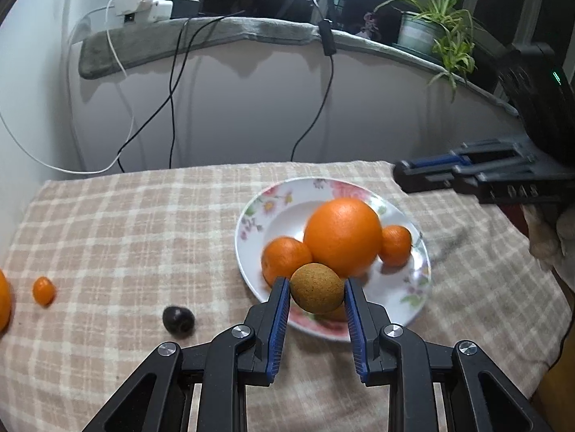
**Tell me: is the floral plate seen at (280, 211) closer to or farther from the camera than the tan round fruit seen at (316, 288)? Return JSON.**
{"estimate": "farther"}

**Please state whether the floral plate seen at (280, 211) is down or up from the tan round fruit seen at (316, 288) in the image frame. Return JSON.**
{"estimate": "up"}

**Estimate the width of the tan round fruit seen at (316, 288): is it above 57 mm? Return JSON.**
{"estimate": false}

